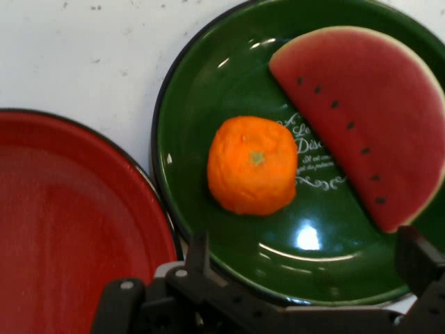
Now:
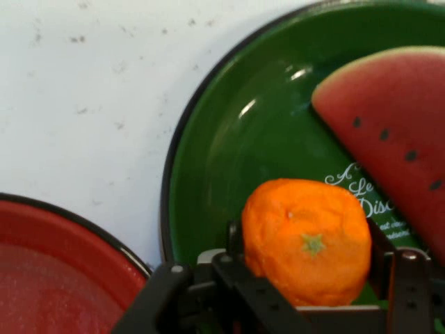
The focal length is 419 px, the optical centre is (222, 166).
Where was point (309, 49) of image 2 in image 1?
[270, 26]
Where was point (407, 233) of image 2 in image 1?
[332, 164]
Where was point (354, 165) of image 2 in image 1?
[297, 114]
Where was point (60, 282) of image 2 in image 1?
[74, 180]
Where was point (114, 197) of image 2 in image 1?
[117, 126]
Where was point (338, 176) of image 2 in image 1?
[285, 121]
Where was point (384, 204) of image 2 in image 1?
[317, 143]
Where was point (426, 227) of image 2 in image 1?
[341, 158]
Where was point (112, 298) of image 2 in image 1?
[113, 190]
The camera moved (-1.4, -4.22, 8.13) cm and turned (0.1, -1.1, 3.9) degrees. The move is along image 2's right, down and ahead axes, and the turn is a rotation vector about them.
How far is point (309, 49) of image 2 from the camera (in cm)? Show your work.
Same point in image 1: (270, 26)
Lens distortion: small
Corrected for the turn = (270, 26) rotated by (-0.1, 1.1, -3.9) degrees = (268, 23)
Parallax in x = 268 − 309 = -41 px
Pixels from centre = 268 − 222 = 46 px
Depth = (focal length × move right − pixels from centre × move ahead) ÷ parallax = (419 × (-1.4) − 46 × 8.13) ÷ (-41) = (-586.6 − 373.98) ÷ (-41) = -960.58 ÷ (-41) = 23.4 cm
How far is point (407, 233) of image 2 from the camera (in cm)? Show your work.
Same point in image 1: (332, 164)
Lens distortion: small
Corrected for the turn = (332, 164) rotated by (-0.1, 1.1, -3.9) degrees = (340, 157)
Parallax in y = 157 − 233 = -76 px
Pixels from centre = 157 − 166 = -9 px
Depth = (focal length × move down − pixels from centre × move ahead) ÷ parallax = (419 × (-4.22) − (-9) × 8.13) ÷ (-76) = (-1768.18 − (-73.17)) ÷ (-76) = -1695.01 ÷ (-76) = 22.3 cm
